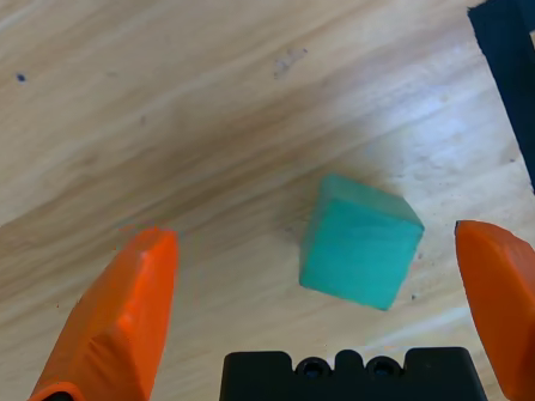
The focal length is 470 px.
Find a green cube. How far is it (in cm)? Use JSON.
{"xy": [359, 241], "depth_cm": 18.7}
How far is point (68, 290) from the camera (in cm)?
24.6
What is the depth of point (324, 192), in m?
0.200
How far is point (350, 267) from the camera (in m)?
0.191
